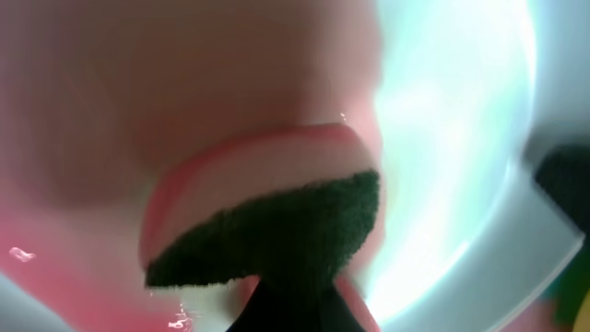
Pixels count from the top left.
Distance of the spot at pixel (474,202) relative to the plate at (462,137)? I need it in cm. approx 2.7 cm
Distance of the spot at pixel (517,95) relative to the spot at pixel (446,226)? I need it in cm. approx 4.5 cm
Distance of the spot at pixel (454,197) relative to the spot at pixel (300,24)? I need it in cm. approx 7.0 cm
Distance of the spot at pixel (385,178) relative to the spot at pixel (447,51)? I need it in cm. approx 3.6 cm
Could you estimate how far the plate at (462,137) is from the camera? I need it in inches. It's about 3.3 in away.
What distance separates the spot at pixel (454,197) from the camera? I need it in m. About 0.094 m from the camera.
